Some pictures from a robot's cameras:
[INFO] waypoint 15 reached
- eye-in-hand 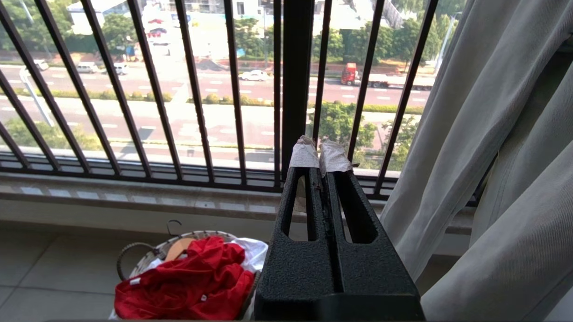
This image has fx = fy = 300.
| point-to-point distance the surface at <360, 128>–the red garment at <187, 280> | 27.6 inches |
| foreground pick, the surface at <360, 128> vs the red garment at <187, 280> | The red garment at <187, 280> |
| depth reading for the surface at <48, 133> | 48.5 inches |
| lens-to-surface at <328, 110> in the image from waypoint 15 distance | 39.3 inches |
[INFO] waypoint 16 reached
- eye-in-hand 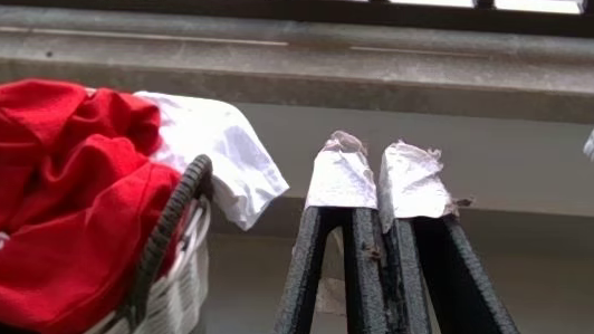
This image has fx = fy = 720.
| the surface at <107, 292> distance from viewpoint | 18.9 inches |
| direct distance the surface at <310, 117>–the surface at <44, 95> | 15.7 inches |
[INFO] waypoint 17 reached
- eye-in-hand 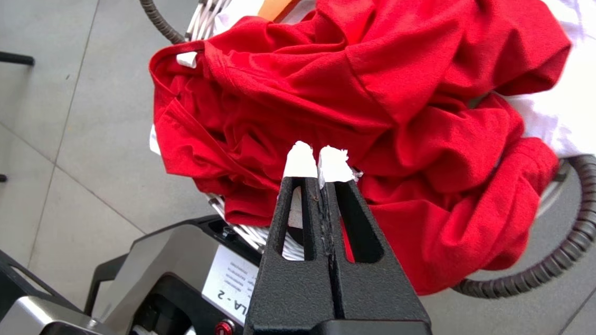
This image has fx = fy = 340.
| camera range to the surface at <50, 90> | 41.8 inches |
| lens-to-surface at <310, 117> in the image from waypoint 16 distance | 35.4 inches |
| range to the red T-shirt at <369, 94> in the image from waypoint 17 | 7.9 inches |
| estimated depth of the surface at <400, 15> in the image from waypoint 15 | 30.5 inches |
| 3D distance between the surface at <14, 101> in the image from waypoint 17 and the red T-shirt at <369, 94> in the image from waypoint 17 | 56.2 inches |
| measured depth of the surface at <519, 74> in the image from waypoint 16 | 33.6 inches |
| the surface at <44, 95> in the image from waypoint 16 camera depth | 22.1 inches |
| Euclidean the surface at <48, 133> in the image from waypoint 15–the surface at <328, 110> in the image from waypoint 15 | 44.2 inches |
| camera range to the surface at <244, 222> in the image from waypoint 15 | 48.0 inches |
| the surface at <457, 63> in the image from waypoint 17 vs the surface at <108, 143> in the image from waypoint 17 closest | The surface at <457, 63> in the image from waypoint 17 |
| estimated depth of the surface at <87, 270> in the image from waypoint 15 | 51.0 inches |
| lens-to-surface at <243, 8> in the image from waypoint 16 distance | 36.1 inches |
